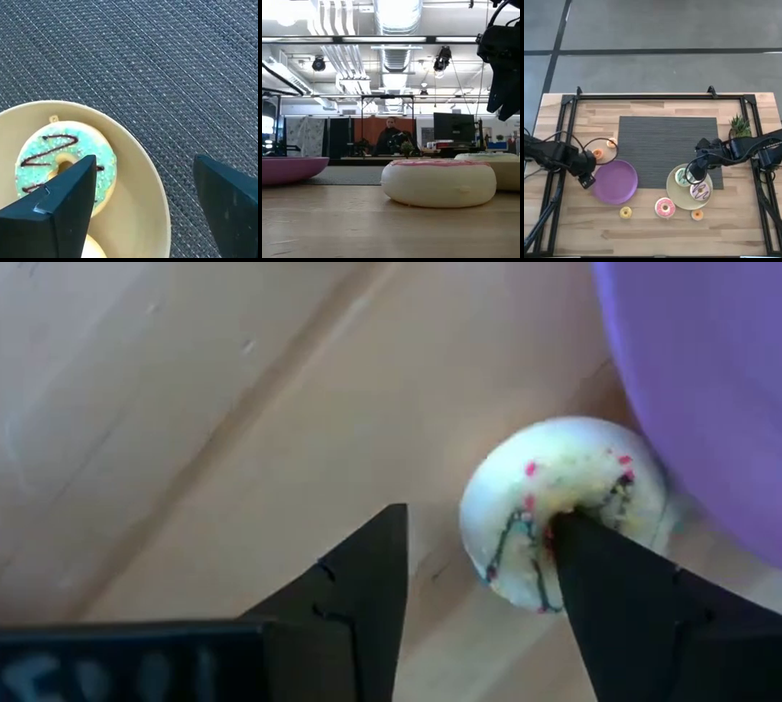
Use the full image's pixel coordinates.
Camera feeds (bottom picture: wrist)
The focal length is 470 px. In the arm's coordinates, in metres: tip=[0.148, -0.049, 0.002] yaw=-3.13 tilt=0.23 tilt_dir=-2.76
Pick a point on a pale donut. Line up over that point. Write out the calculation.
Pale donut: at (542, 478)
Going straight down, the gripper lands at: (487, 526)
Error right in the image ~ 0.012 m
Error up in the image ~ 0.012 m
Image right, in the arm's axes = (cos(yaw), sin(yaw)) = (cos(-3.13), sin(-3.13)) = (-1.000, -0.012)
Image up, in the arm's axes = (-sin(yaw), cos(yaw)) = (0.012, -1.000)
Move = error right * image right + error up * image up = 0.012 * (-1.000, -0.012) + 0.012 * (0.012, -1.000) = (-0.012, -0.012) m
Target = tip + move = (0.148, -0.049) + (-0.012, -0.012) = (0.136, -0.061) m
Distance to move = sqrt((-0.012)**2 + (-0.012)**2) = 0.017 m
Already lined up (within 0.02 m)? 0.017 < 0.02, so yes
